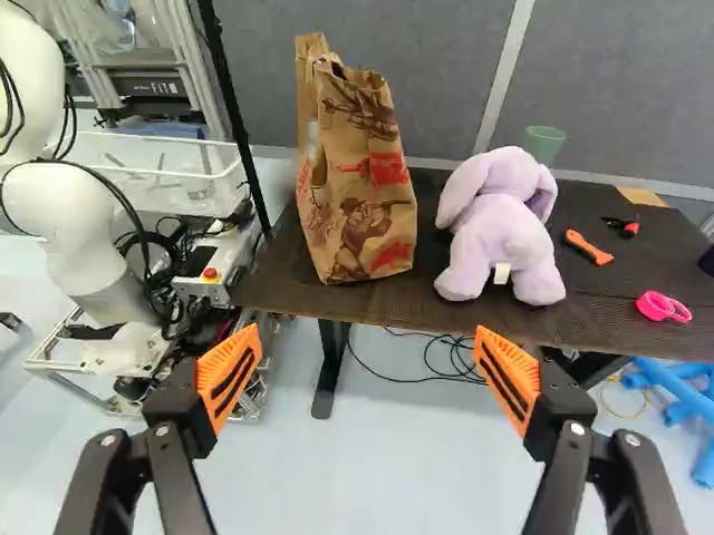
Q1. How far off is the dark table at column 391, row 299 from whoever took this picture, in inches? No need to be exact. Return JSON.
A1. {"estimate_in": 20}

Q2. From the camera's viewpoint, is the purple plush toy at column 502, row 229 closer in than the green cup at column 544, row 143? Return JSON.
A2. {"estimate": true}

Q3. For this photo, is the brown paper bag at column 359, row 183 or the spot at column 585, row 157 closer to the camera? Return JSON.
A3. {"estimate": "brown paper bag at column 359, row 183"}

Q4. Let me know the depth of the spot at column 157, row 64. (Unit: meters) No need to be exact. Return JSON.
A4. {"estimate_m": 2.19}

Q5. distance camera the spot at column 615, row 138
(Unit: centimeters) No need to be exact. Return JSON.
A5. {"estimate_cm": 81}

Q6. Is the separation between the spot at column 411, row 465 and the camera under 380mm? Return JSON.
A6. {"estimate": false}

